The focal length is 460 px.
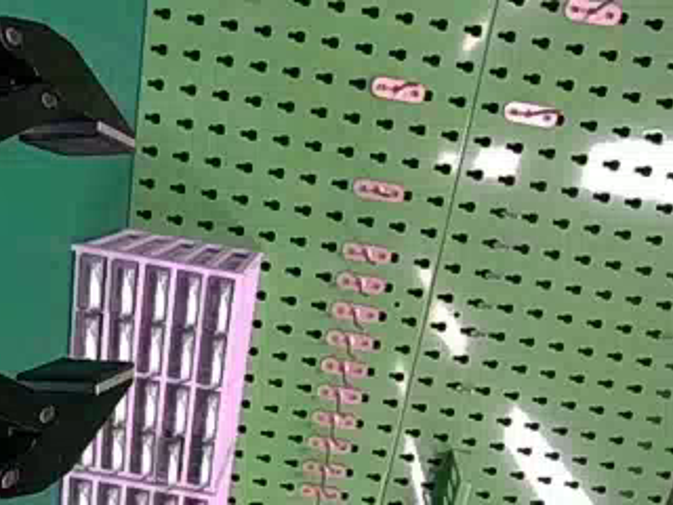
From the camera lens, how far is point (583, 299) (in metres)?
0.734

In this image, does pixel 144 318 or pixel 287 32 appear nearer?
pixel 144 318

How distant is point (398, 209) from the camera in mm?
708

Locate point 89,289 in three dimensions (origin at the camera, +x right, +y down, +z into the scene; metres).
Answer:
(-0.317, 0.047, 0.572)

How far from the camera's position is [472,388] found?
76.6 centimetres

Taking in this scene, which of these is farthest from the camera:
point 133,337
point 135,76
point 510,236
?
point 510,236

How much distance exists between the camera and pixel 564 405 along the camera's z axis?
0.790 m

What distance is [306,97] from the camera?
26.59 inches

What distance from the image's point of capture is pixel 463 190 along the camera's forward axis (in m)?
0.701

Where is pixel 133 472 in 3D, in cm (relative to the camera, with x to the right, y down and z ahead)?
(-29.0, 31.4, 63.6)

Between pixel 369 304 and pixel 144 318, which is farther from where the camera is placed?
pixel 369 304

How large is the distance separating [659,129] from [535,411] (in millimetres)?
484

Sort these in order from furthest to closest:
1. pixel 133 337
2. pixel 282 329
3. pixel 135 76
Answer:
pixel 282 329
pixel 135 76
pixel 133 337

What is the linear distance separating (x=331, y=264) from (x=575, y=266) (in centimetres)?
38.6

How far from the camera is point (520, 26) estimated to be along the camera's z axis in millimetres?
653

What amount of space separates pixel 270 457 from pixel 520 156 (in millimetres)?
665

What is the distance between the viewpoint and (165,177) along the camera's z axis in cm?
70.0

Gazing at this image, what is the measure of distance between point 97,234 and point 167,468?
345 millimetres

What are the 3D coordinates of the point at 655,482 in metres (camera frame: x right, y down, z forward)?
(0.559, 0.404, 0.798)

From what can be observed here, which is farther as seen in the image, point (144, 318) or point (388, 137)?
point (388, 137)

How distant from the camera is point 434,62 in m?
0.692

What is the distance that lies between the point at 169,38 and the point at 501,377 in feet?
2.449

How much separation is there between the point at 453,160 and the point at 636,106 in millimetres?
274
